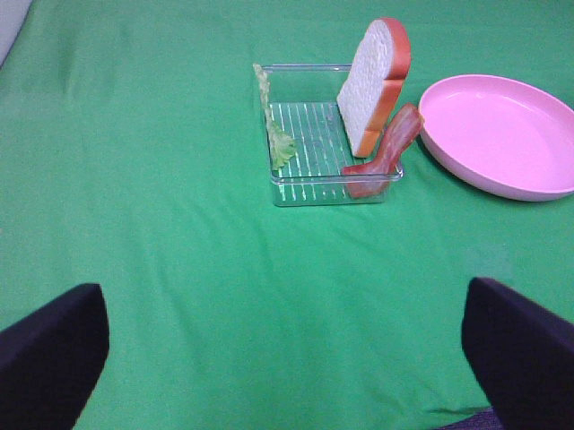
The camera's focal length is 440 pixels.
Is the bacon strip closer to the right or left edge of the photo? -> right
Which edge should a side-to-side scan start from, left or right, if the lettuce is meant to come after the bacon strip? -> right
